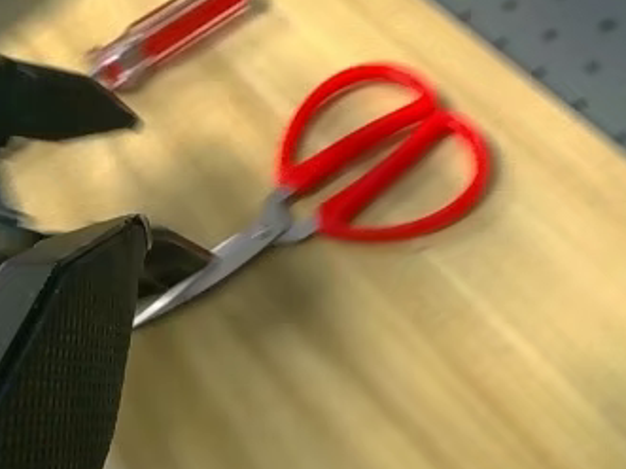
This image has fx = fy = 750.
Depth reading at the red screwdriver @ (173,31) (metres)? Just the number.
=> 0.360
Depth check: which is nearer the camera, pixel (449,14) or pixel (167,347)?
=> pixel (167,347)
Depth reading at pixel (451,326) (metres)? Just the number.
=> 0.285
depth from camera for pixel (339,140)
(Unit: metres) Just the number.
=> 0.325
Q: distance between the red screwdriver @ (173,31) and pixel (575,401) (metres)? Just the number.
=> 0.245
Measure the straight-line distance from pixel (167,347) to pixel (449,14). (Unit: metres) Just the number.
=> 0.200
